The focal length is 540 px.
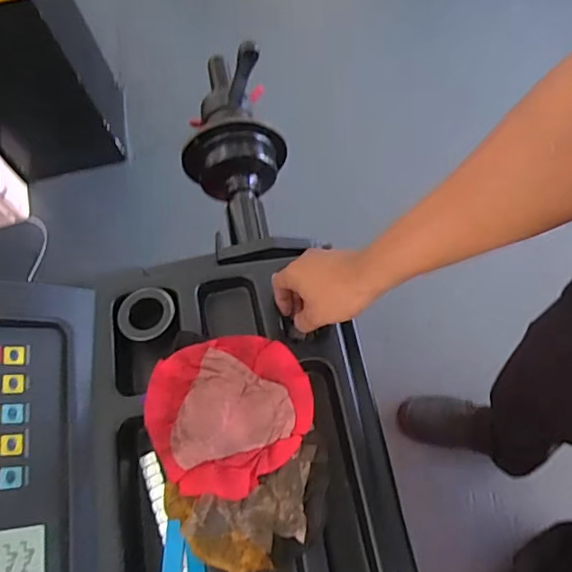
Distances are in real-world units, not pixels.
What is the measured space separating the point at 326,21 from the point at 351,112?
39.2 cm

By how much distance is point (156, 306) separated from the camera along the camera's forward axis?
0.613 meters

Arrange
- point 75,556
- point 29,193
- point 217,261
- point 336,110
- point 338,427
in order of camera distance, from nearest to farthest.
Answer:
point 75,556, point 338,427, point 217,261, point 29,193, point 336,110

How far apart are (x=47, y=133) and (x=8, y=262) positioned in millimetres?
437

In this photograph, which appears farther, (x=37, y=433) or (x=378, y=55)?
(x=378, y=55)

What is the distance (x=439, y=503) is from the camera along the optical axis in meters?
1.264

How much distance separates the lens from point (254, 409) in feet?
1.789

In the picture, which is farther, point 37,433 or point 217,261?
point 217,261

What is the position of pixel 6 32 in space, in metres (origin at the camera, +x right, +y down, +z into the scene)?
(-0.649, -0.588, 1.247)

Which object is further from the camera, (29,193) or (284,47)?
(284,47)

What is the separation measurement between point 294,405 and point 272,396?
24mm

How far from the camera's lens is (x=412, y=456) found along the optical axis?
1302mm

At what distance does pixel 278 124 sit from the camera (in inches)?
94.69

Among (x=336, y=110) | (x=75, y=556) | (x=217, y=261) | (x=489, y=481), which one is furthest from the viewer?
(x=336, y=110)

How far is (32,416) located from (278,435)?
242 millimetres

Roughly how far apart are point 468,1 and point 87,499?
7.250 feet

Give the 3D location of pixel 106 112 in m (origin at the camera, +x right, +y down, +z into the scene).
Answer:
(-0.508, -0.493, 1.522)

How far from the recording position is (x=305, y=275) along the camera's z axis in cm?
54.1

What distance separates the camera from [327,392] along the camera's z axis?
591 mm

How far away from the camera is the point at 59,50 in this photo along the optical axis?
1305mm

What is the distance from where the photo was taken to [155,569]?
0.551 meters

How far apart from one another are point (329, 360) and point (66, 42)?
3.701 ft

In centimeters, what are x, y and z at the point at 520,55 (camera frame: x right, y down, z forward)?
(96.4, -94.9, 221.1)
